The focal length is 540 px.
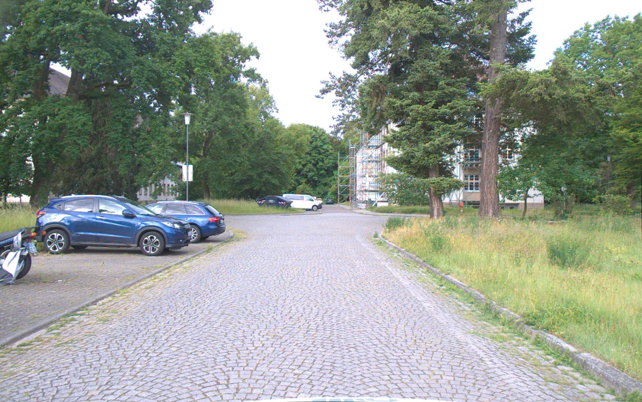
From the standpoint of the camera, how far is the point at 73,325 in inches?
277

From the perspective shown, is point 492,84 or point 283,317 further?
point 492,84

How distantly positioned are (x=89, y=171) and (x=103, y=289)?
151 feet

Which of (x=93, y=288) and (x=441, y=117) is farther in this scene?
(x=441, y=117)

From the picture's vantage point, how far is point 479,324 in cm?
716

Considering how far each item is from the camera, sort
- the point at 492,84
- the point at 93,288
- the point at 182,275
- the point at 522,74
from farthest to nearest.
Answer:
the point at 492,84
the point at 522,74
the point at 182,275
the point at 93,288

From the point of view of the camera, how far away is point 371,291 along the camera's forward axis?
9240 millimetres

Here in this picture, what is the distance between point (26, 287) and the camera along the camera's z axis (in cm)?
973

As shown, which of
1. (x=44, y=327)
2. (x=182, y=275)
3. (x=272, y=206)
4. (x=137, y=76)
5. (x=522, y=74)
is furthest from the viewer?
(x=272, y=206)

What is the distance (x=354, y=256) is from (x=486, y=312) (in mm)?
7320

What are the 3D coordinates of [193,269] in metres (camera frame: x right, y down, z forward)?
(-2.99, 1.55, 12.20)

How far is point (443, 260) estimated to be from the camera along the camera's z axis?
12424 mm

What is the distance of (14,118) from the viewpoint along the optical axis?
111 feet

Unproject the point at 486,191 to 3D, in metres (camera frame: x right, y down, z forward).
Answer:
(7.94, -0.30, 26.86)

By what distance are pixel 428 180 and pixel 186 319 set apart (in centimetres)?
2093

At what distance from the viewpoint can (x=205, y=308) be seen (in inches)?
298

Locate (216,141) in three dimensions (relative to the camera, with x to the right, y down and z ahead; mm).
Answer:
(-13442, -6576, 66383)

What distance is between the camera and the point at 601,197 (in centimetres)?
3104

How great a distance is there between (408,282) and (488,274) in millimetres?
1512

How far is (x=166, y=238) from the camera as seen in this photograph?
14.9m

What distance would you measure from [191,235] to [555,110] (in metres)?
16.2

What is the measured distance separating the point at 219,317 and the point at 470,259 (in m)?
6.19

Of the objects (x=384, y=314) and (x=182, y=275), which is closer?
(x=384, y=314)
